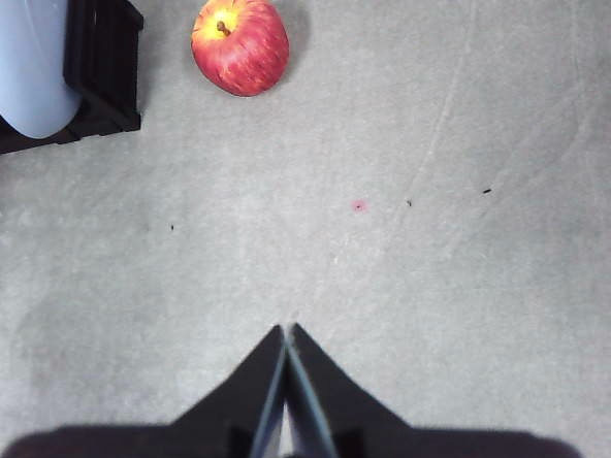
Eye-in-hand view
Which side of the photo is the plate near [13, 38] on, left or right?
left
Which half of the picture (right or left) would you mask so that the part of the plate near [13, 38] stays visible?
right
